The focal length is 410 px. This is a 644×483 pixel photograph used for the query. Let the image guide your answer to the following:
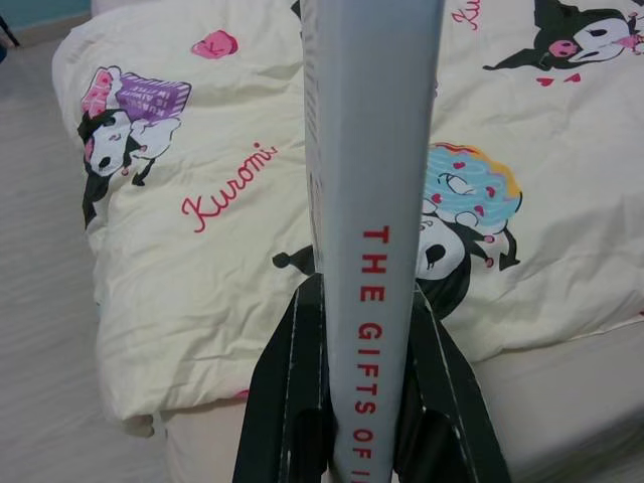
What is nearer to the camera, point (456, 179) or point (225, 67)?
point (456, 179)

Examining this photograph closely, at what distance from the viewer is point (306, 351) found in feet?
0.240

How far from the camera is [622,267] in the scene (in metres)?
0.426

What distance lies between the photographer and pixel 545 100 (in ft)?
1.839

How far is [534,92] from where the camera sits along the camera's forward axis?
57.1 centimetres

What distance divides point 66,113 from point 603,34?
0.828m

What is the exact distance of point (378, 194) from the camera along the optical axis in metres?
0.059

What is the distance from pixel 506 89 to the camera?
0.578 meters

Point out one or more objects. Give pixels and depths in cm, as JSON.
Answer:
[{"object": "grey book", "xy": [372, 151], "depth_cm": 5.7}]

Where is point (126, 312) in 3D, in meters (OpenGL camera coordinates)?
(-0.211, -0.071, -0.431)

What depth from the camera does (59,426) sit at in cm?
81.3

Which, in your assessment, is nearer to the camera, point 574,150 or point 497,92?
point 574,150

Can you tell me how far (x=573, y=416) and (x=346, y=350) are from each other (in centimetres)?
41.6

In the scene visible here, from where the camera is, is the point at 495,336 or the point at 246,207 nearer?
the point at 495,336

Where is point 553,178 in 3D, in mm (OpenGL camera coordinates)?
(254, 74, -477)

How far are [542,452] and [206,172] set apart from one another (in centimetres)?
45.0

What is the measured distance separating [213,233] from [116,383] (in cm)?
17.8

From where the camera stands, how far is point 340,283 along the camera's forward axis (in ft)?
0.200
